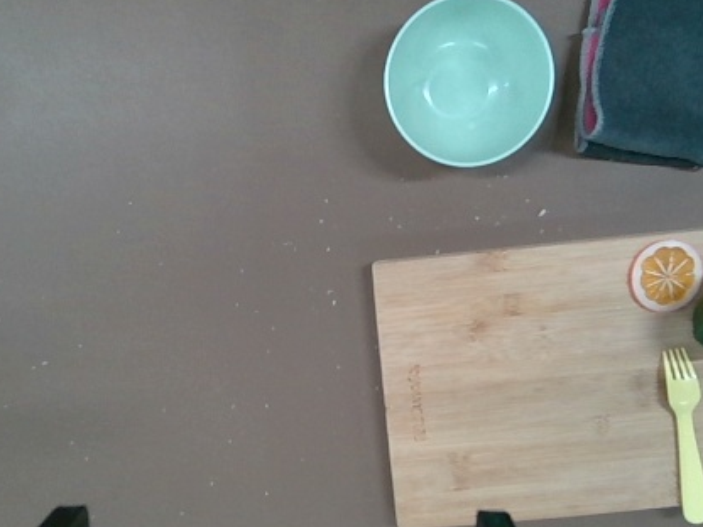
Would the blue bowl at x=468, y=70 survive a crop that discards the right half of the image?

no

Would panning the wrist camera slightly right bring the blue bowl at x=468, y=70 nearer the image centre?

yes

